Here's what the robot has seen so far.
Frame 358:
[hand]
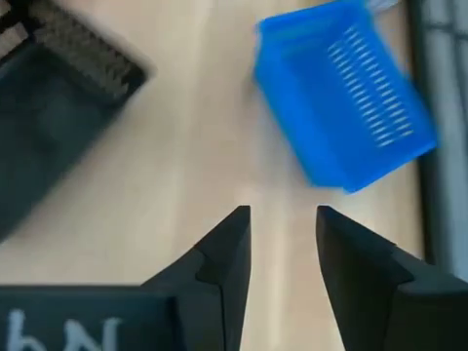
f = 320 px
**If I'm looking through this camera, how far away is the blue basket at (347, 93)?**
0.316 metres

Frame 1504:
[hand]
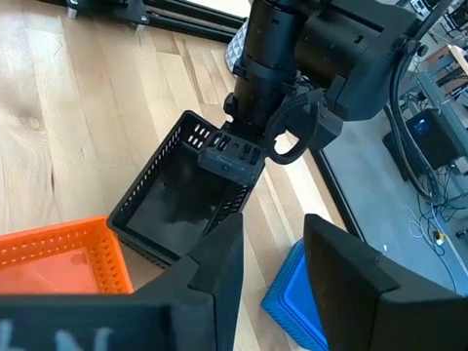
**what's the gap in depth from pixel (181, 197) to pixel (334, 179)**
0.235 metres

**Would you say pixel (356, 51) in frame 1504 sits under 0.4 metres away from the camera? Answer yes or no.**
yes

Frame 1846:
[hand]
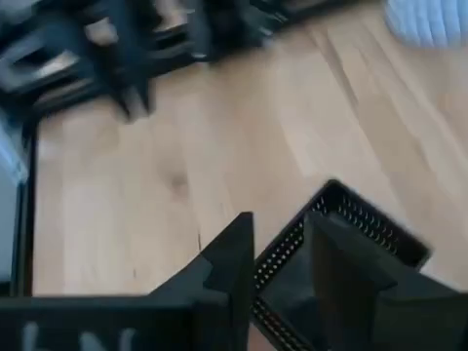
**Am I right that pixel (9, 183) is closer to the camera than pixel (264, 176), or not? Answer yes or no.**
no

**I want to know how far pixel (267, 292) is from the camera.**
0.341 metres

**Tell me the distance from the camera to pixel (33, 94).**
0.538 metres

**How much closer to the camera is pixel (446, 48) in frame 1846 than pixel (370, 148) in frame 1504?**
2.336 metres

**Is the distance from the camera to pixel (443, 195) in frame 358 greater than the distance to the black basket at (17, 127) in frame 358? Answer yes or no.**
yes

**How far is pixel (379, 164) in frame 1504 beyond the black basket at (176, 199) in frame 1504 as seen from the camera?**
2.306 metres

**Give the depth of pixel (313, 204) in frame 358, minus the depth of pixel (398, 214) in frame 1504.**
-2.205 metres

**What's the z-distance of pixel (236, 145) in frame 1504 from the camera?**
0.282 metres

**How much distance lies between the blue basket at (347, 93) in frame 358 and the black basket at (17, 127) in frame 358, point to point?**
0.286 metres

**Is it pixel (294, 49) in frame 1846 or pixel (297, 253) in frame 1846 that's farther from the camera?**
pixel (294, 49) in frame 1846

